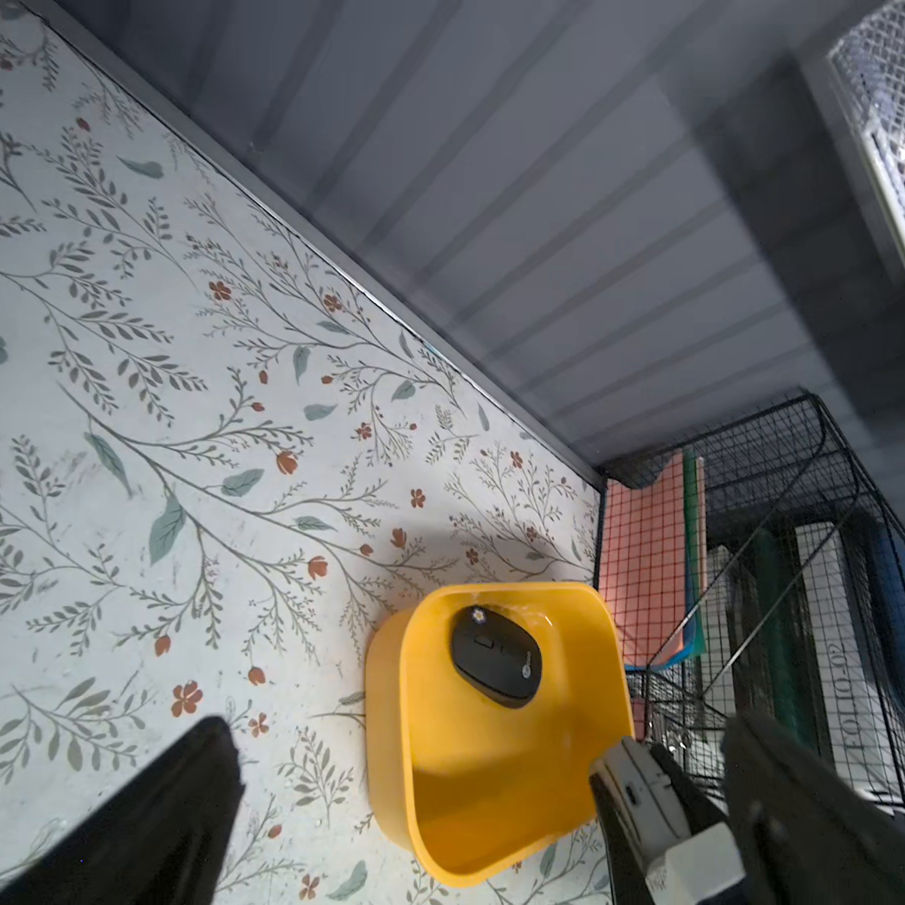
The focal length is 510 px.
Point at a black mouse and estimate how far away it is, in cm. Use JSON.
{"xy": [494, 648], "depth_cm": 41.2}
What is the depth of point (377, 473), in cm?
41.9
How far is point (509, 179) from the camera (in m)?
0.411
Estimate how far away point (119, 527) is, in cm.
28.8
